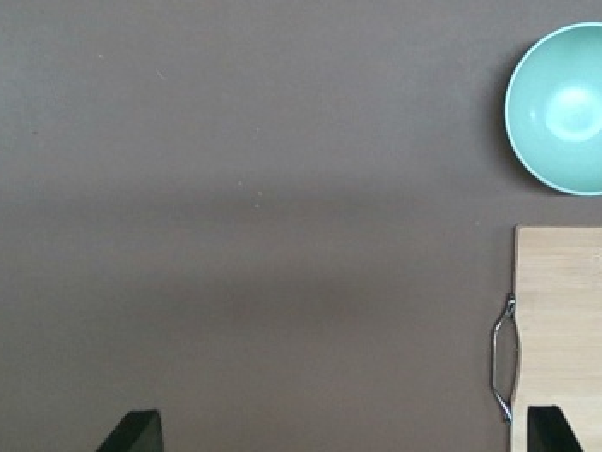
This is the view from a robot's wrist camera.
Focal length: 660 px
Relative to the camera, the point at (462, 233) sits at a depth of 56.2 centimeters.
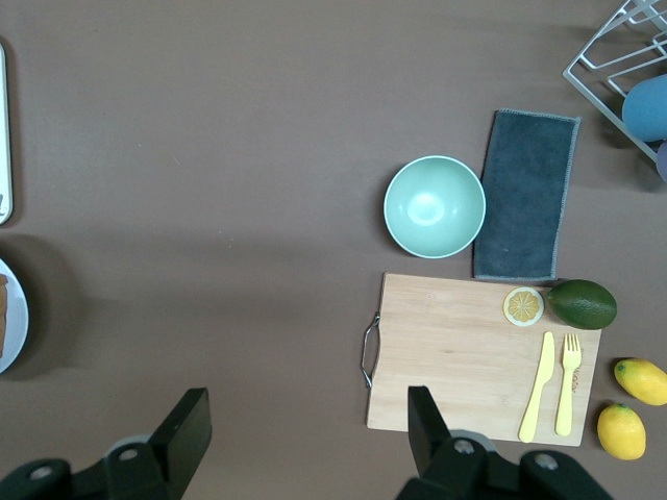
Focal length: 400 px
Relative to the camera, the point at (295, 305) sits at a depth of 58.8 centimeters.
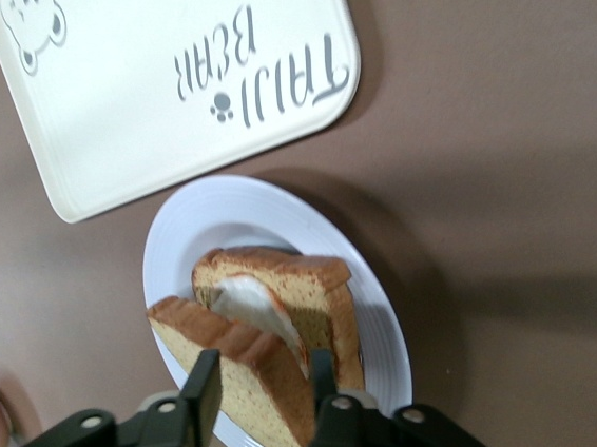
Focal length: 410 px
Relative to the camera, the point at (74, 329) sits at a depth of 51.5 centimeters.
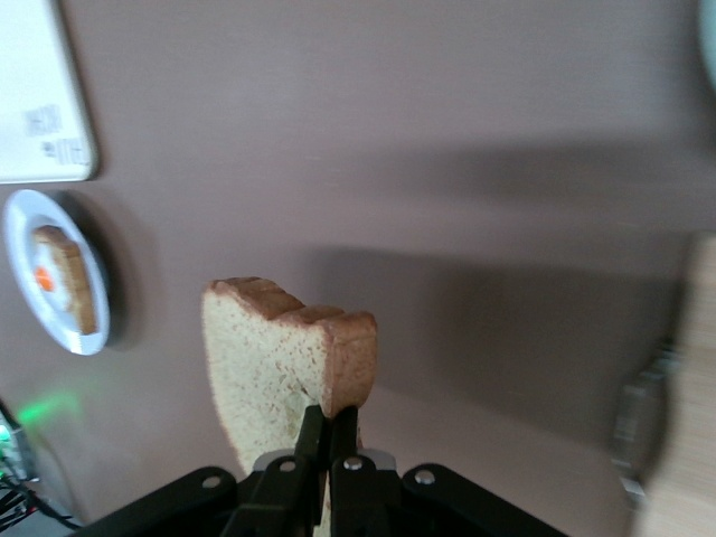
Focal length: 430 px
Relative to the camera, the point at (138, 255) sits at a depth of 49.0 centimeters.
